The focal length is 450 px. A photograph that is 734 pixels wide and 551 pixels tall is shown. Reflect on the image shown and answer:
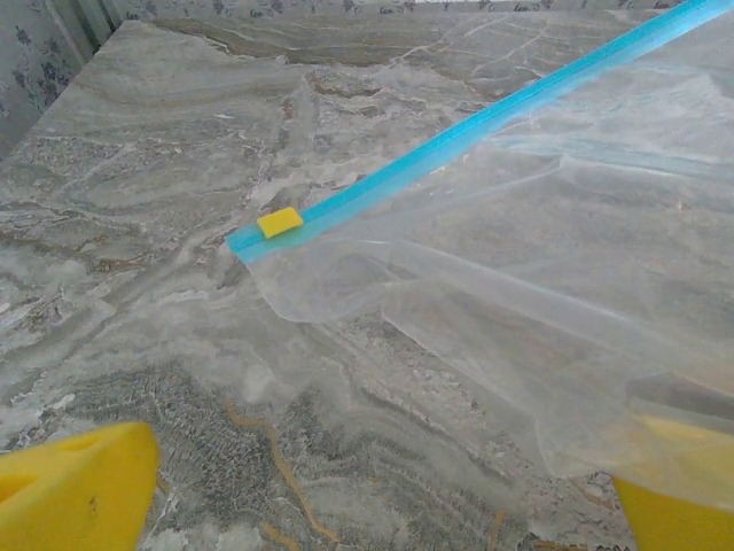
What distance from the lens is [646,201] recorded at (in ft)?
0.72

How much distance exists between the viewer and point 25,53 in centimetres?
34.9

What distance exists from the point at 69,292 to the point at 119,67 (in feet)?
0.69

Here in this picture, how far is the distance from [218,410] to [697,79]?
1.106 ft

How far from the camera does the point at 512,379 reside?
0.544 ft

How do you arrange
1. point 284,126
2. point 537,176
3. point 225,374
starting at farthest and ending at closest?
point 284,126 → point 537,176 → point 225,374

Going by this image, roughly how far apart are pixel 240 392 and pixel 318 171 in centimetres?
12.7

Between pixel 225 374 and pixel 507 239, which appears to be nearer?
pixel 225 374

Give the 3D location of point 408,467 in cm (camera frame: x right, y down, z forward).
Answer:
(1.2, 6.3, 14.8)

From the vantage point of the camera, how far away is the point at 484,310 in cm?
18.5

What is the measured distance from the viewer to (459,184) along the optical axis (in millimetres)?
232

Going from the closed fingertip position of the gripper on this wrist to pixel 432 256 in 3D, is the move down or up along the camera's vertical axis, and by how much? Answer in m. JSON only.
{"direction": "up", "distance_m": 0.044}

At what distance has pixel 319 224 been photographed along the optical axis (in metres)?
0.22

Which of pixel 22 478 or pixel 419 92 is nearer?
pixel 22 478

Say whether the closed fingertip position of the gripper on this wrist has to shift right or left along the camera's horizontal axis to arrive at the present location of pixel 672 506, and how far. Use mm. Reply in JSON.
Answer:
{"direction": "right", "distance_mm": 49}

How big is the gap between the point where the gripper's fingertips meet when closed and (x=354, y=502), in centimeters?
6.2

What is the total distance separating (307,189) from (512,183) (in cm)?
10.5

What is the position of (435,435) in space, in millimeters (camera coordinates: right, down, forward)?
(22, 55, 155)

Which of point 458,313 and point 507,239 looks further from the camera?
point 507,239

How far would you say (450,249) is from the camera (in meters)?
0.20

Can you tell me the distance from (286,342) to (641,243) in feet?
0.54

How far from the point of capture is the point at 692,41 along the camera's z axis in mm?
312

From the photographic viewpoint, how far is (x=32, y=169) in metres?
0.26

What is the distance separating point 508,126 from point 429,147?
0.166 ft

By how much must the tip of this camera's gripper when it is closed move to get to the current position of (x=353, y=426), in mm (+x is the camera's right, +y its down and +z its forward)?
(-8, 18, 65)

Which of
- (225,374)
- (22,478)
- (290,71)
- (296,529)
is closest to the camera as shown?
(22,478)

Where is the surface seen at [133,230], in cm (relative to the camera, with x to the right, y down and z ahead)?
(-11.9, -2.3, 22.2)
